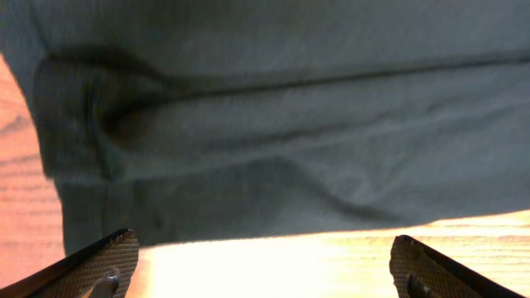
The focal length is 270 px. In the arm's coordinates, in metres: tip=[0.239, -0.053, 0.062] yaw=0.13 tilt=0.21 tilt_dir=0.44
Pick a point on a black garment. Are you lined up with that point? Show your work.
Black garment: pixel (245, 118)
Where the gripper would land: (240, 160)
Offset right in the picture: about 0.003 m
Offset up in the picture: about 0.026 m
Picture right, in the arm's axes = (cos(yaw), sin(yaw)) = (cos(0.13), sin(0.13)) = (0.992, 0.130)
Picture up, in the arm's axes = (-sin(yaw), cos(yaw)) = (-0.130, 0.992)
Move = offset right * picture right + offset up * picture up = 0.003 * (0.992, 0.130) + 0.026 * (-0.130, 0.992) = (0.000, 0.026) m
Target = tip + move = (0.239, -0.053) + (0.000, 0.026) = (0.239, -0.027) m
Length of the move = sqrt(0.000^2 + 0.026^2) = 0.026 m
Lined up (within 0.02 m)? 0.026 >= 0.02, so no
